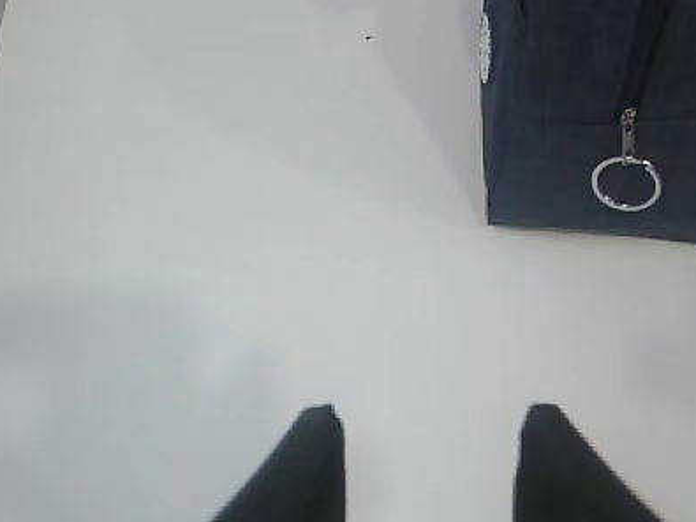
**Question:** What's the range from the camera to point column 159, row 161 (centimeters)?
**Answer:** Its depth is about 37.9 centimeters.

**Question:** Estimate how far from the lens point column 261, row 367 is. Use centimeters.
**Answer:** I'd say 31.3 centimeters.

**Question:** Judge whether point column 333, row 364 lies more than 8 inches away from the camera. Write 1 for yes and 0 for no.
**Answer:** 1

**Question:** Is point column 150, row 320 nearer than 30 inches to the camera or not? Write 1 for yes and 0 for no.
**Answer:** 1

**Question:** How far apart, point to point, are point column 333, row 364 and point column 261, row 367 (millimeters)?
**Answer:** Around 26 millimeters, point to point.

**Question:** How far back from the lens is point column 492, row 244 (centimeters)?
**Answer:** Close to 33.1 centimeters.

